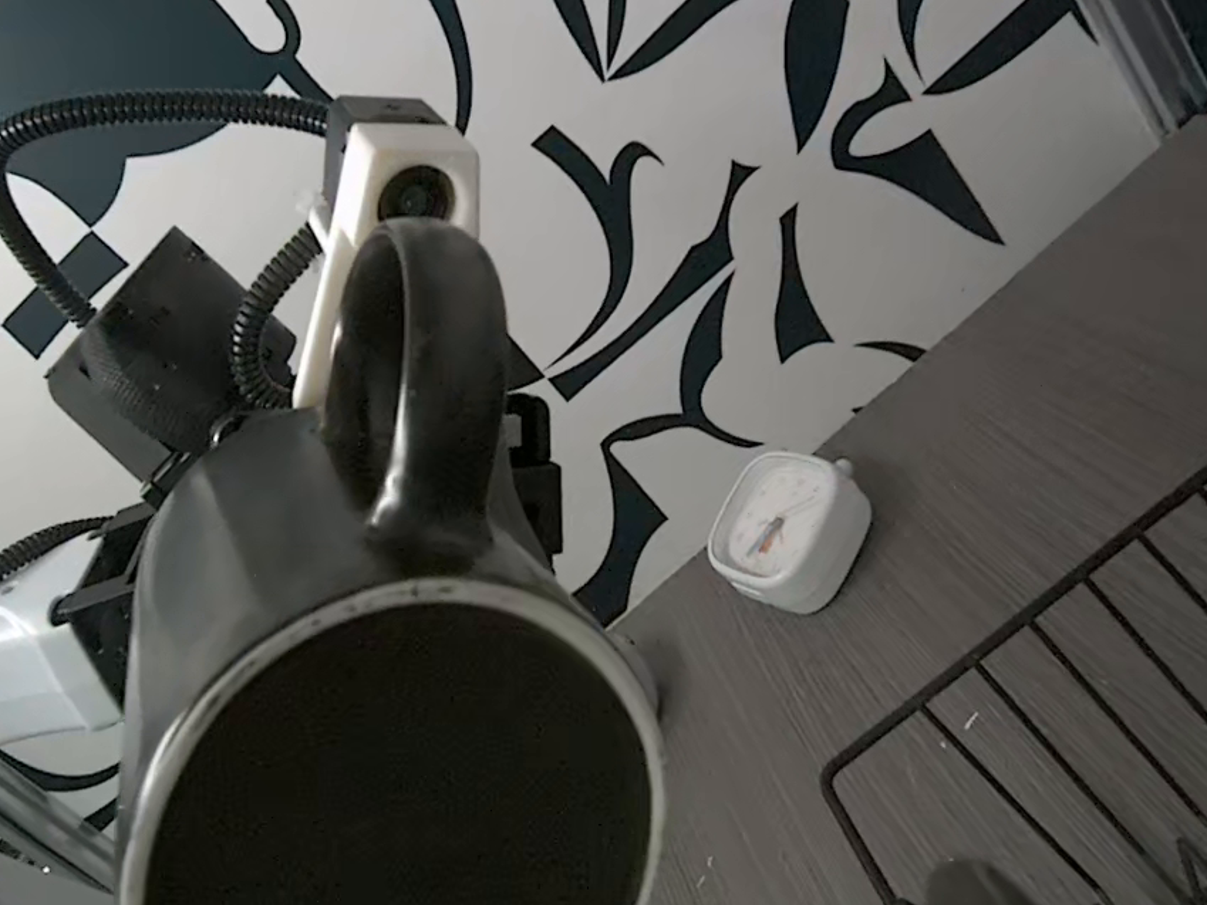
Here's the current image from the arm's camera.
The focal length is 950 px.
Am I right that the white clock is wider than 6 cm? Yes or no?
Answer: Yes.
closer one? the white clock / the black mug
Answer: black mug
